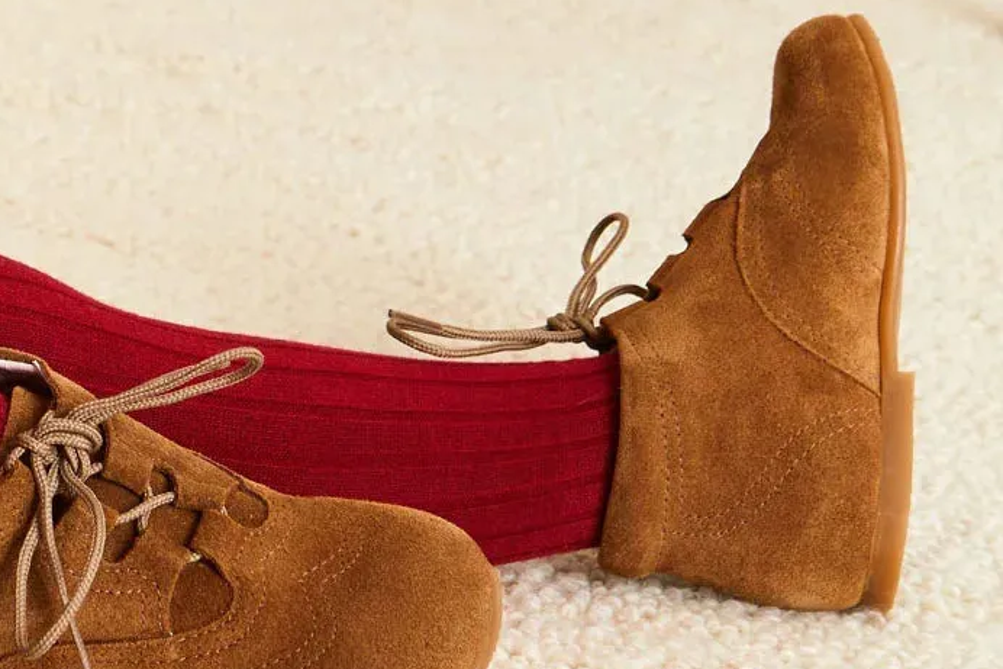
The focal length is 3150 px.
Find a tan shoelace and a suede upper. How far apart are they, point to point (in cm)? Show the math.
Tan shoelace: at (81, 462), depth ≈ 69.6 cm
Suede upper: at (180, 611), depth ≈ 71.0 cm
Offset in the image plane ≈ 4.0 cm
Depth offset = 71.0 - 69.6 = 1.4 cm
Straight-line distance = √(offset in the image plane² + depth offset²) = √(4.0² + 1.4²) = 4.2 cm
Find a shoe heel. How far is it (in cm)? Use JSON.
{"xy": [892, 494], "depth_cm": 76.5}
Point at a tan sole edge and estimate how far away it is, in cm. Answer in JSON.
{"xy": [889, 360], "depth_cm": 76.8}
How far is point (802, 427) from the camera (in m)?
0.763
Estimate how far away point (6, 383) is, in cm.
72.1
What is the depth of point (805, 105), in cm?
79.2
